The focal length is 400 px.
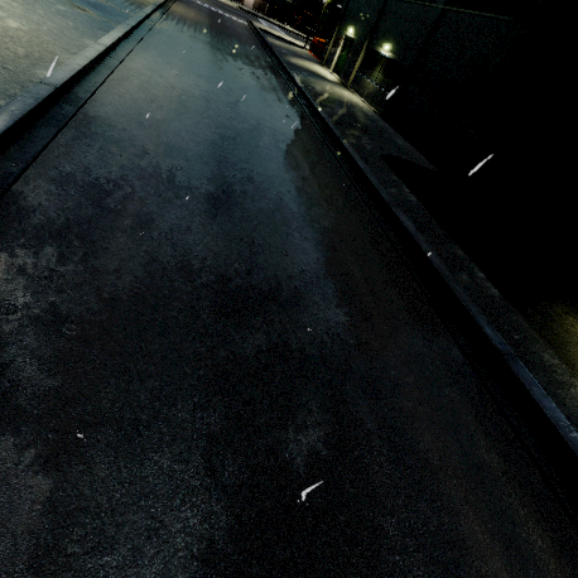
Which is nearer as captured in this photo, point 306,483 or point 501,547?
point 306,483

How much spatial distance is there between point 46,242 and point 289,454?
3543mm

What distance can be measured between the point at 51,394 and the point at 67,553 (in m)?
1.23

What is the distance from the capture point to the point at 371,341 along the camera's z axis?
553cm

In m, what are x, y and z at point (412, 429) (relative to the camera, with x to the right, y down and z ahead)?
(1.34, 1.56, 4.44)

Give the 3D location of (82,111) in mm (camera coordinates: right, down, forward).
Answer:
(-4049, -3432, 7910)

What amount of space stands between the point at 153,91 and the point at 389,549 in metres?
11.5

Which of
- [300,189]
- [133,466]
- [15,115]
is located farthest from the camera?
[300,189]

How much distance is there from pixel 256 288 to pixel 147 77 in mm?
9396

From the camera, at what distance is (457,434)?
15.4ft

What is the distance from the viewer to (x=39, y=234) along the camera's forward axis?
14.8 feet

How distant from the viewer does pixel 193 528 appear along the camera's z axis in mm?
2676

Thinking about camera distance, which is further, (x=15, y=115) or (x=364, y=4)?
(x=364, y=4)

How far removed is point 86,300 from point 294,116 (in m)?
13.2

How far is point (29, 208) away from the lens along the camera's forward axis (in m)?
4.81

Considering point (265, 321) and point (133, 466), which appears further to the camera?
point (265, 321)

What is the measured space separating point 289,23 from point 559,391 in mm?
78172

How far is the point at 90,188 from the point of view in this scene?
5754 millimetres

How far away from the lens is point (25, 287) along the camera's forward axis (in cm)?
380

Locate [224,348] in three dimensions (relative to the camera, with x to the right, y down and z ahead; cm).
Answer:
(-71, 65, 425)

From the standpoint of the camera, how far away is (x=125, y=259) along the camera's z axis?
189 inches

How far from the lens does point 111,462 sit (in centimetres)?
280

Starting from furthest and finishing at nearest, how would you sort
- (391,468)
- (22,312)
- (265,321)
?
1. (265,321)
2. (391,468)
3. (22,312)
